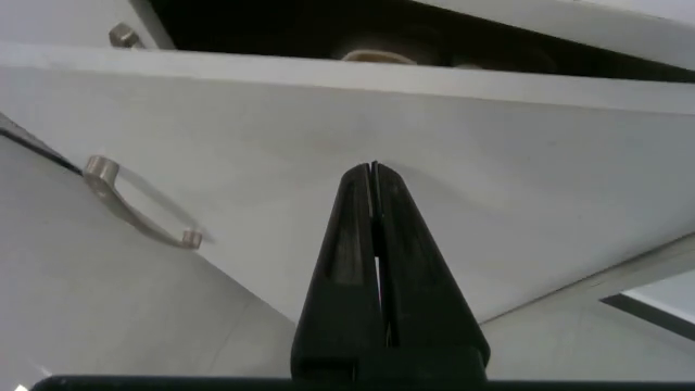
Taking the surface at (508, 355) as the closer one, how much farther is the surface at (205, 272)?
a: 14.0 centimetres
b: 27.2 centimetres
a
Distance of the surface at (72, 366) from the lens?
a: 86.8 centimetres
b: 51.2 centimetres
a
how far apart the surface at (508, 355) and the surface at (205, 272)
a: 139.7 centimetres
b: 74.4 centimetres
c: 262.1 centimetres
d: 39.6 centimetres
b
